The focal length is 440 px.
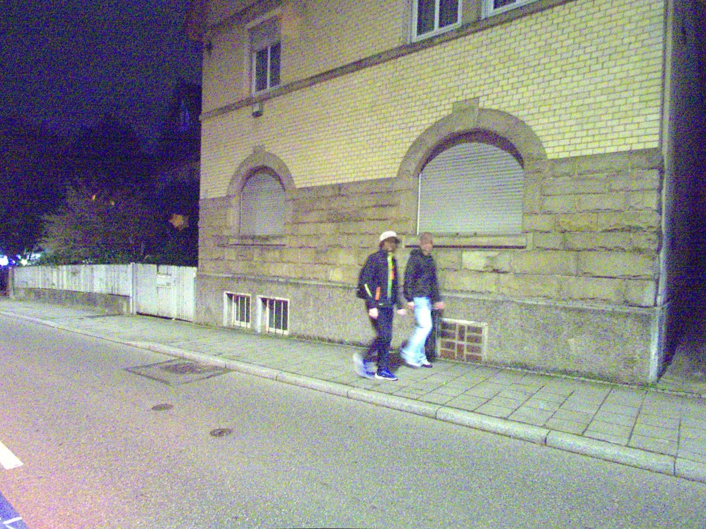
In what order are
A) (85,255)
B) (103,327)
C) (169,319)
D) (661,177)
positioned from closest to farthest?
1. (661,177)
2. (103,327)
3. (169,319)
4. (85,255)

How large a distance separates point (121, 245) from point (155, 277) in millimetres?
5773

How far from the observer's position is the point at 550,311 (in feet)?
18.8

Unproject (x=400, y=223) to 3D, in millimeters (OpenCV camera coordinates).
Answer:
(754, -636, 7152)

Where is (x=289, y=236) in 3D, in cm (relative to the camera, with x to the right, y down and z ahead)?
(-128, -55, 875)

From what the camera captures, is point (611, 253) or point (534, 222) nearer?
point (611, 253)

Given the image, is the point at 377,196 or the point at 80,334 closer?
the point at 377,196

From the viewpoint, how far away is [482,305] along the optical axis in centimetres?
630

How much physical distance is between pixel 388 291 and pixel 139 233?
48.1 feet

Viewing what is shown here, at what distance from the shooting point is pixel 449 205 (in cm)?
689

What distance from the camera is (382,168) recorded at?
24.4 ft

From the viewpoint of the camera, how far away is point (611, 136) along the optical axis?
543 centimetres

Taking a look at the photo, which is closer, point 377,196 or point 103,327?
point 377,196

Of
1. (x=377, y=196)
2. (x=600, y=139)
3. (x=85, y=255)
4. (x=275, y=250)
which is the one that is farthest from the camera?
(x=85, y=255)

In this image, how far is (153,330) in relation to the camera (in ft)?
32.7

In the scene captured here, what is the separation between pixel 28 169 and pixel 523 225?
31589mm

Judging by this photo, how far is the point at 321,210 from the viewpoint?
8.22 meters

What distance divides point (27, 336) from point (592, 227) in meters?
11.6

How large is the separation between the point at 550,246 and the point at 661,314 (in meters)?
1.37

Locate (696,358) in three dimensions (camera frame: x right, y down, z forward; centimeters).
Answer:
(478, 128, 647)

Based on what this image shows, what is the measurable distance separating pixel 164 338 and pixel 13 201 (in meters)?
24.6

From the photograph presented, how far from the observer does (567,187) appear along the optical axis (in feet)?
18.7

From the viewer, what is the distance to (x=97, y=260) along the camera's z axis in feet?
50.3
